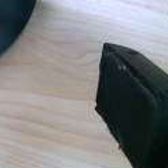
**If you measured straight from the spot at pixel 12,112 to the spot at pixel 159,7 with a ruler, what would you get in mm? Answer in JSON.**
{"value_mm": 143}

**I'd like the distance from the camera to the spot at pixel 1,24. Report lengths in mm. Answer in JSON.**
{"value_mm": 227}

**Tell me the distance from the viewpoint to the spot at pixel 159,7. Report lengths in mm. Answer in JSON.**
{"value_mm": 257}

**Distance of the spot at pixel 12,112 from the lens in mm? Answer in JSON.**
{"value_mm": 234}

**Along the viewing direction, how far away is the spot at pixel 105,149 in mm? Answer in JSON.**
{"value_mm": 250}

**How far off is the spot at pixel 1,24 from the spot at pixel 105,149 in mm? Answer in JSON.**
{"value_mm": 127}

**what depth is the spot at pixel 75,83 at
Report lengths in mm. Answer in JSON.**
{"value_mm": 244}

**What's the 3D distance the spot at pixel 3,77 to the spot at pixel 94,120 in mm? Answer in JSON.**
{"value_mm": 79}

